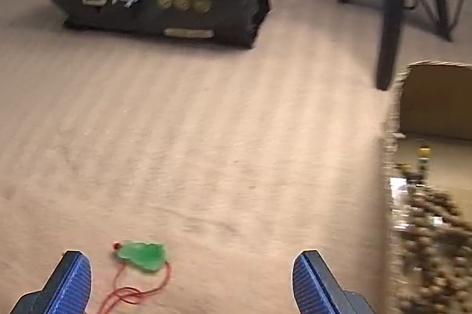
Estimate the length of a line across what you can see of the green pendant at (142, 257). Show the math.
Physical size ≈ 3.3 cm
Opposite edges: (114, 254), (167, 260)
Apparent size = √((167 - 114)² + (260 - 254)²) = 53 px
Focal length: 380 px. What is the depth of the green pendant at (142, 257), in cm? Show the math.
Depth = focal length · physical size / apparent size = 380 · 3.3 / 53 = 23.7 cm
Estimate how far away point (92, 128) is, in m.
0.301
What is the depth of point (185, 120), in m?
0.287
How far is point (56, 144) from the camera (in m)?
0.299
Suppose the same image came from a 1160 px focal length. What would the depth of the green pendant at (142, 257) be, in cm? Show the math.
Depth = focal length · physical size / apparent size = 1160 · 3.3 / 53 = 72.2 cm
